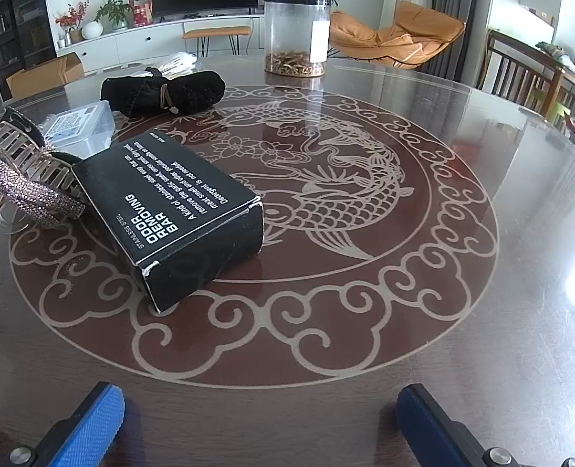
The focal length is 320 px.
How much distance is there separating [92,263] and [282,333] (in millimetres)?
108

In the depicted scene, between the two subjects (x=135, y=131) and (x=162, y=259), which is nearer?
(x=162, y=259)

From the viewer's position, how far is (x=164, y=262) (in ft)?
0.364

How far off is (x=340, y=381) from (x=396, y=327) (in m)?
0.039

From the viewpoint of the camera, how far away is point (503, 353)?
128 mm

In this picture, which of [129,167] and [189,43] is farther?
[189,43]

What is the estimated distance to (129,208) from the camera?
128mm

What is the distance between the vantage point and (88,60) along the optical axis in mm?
2223

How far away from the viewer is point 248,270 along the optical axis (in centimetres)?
15.3

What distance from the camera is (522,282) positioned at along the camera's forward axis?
165 millimetres

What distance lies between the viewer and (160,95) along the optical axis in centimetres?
27.3

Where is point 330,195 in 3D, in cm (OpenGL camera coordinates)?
(2.7, 2.4, -20.2)

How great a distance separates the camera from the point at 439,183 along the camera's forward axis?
229 mm

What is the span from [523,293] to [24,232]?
323 millimetres

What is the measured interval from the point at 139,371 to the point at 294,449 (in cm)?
6.8

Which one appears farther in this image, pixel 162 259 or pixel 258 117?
pixel 258 117

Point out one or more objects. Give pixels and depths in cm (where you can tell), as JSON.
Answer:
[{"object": "black pouch", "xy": [164, 90], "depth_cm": 27.3}, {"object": "black box", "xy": [173, 210], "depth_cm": 12.8}, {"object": "clear jar", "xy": [295, 31]}]

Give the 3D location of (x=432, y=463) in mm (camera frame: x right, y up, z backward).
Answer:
(45, -65, -71)
